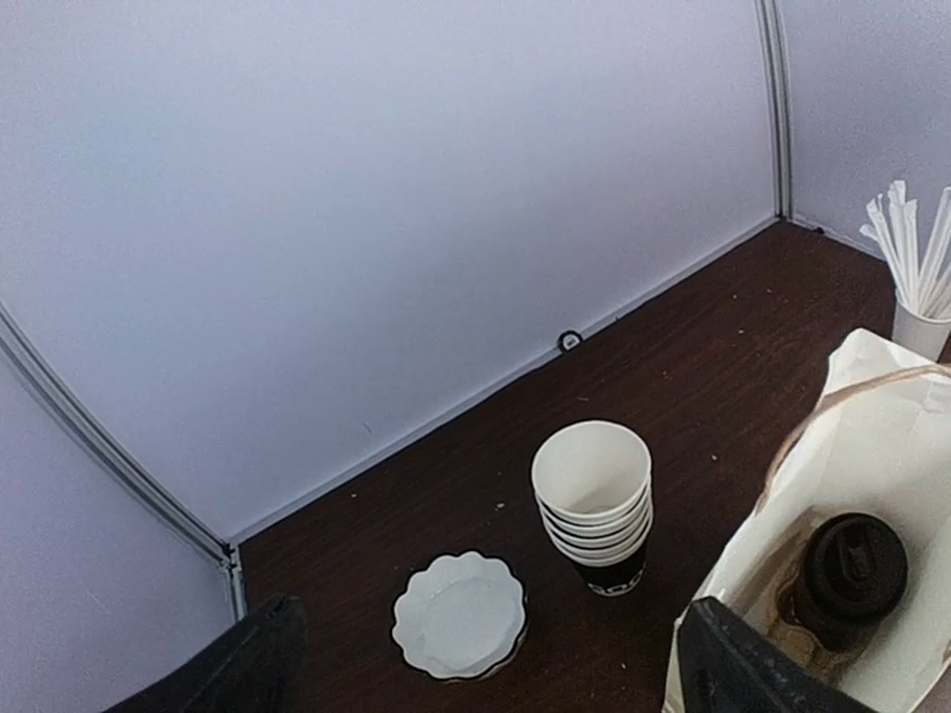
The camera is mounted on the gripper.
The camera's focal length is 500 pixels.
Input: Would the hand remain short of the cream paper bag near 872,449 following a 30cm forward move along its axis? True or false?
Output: false
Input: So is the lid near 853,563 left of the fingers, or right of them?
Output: Right, I think.
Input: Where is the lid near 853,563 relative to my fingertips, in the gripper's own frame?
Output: It's 25.5cm right, 14.8cm down and 13.0cm forward in the gripper's frame.
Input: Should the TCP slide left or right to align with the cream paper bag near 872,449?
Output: My answer: right.
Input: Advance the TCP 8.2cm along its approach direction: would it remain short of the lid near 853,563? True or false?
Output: true
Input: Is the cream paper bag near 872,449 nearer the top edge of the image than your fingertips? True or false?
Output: True.
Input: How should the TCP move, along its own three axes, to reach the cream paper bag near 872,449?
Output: Move 26.3cm right, 7.5cm down and 16.7cm forward.
